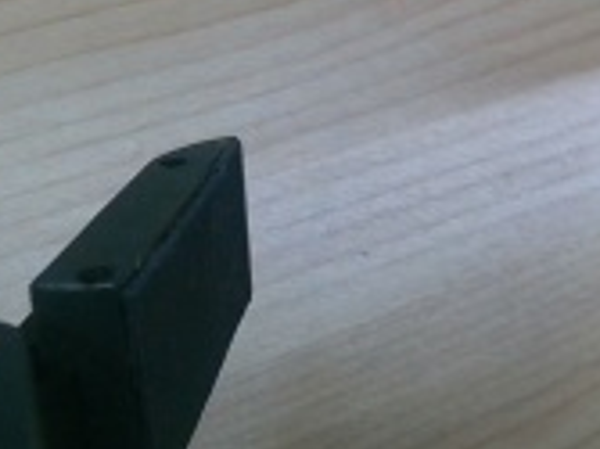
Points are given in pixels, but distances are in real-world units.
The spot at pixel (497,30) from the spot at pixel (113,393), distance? 0.107 m.
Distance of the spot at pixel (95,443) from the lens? 0.075 m.
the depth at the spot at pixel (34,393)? 0.066 m.
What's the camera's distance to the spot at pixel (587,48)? 0.144 m.
